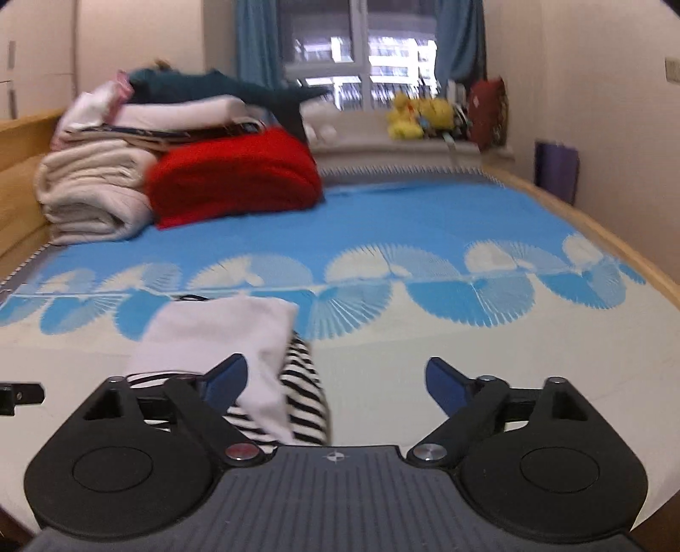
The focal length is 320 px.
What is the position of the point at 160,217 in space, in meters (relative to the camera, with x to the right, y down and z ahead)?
(-0.619, -0.243, 0.974)

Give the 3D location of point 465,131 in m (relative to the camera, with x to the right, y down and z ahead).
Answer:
(0.671, -0.814, 1.432)

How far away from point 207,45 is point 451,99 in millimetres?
1416

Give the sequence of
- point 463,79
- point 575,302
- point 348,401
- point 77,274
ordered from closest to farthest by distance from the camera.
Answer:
point 348,401 → point 575,302 → point 77,274 → point 463,79

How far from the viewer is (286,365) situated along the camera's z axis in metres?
0.344

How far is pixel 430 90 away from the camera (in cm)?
184.4

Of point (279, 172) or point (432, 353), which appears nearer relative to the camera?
point (432, 353)

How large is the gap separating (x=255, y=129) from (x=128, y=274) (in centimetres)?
63.7

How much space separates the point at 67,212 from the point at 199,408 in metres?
1.366

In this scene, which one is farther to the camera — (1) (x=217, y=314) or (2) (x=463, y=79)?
(2) (x=463, y=79)

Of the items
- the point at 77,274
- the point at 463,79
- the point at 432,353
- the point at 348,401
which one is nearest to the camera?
the point at 348,401

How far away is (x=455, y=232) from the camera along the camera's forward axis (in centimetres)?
80.3

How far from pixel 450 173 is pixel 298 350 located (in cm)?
127.8

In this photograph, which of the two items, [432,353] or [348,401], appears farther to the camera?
[432,353]

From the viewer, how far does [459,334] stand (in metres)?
0.465

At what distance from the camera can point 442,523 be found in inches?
1.49

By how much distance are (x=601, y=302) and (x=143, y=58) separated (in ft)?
6.565

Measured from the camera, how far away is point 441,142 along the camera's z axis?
1382 millimetres

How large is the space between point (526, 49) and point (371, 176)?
1135 mm

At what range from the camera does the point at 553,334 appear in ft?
1.428

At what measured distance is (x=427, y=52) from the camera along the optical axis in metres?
1.798

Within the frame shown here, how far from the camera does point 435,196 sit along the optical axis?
3.536 feet

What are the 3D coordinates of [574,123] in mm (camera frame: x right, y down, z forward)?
(1092, -752, 1015)
